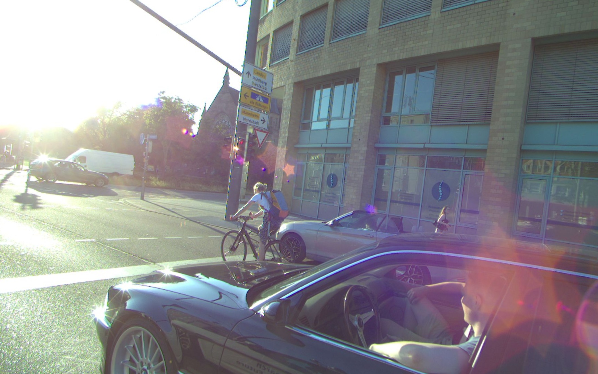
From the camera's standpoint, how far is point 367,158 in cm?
1432

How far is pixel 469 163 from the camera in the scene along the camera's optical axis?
14.0 meters

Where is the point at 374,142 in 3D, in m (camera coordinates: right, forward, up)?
(3.24, 14.56, 1.83)

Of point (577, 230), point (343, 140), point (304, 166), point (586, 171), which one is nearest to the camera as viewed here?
point (577, 230)

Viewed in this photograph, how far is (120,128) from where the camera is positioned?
78518 millimetres

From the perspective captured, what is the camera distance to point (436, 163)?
15520 millimetres

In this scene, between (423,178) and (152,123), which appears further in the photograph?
(152,123)

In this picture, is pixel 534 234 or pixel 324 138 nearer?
pixel 534 234

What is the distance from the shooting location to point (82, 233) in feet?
25.6

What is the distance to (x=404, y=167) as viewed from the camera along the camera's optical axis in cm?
1376

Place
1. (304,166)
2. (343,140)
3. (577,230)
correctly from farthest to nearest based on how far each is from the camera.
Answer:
(304,166)
(343,140)
(577,230)

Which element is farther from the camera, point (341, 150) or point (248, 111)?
point (341, 150)

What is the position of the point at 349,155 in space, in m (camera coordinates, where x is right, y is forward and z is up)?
(2.43, 16.18, 1.43)

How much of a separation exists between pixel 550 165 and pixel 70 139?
308ft

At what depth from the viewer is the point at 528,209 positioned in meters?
10.8

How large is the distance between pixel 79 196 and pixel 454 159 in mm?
17006

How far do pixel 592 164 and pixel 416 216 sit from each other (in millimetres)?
5731

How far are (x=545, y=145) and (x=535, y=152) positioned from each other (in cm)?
34

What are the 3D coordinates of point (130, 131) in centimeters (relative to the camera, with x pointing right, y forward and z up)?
(-3050, 6371, 973)

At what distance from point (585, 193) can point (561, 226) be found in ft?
3.82

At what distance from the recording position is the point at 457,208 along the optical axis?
12143 mm

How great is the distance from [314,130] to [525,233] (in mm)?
10548

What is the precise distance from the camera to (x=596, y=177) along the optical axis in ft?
39.3
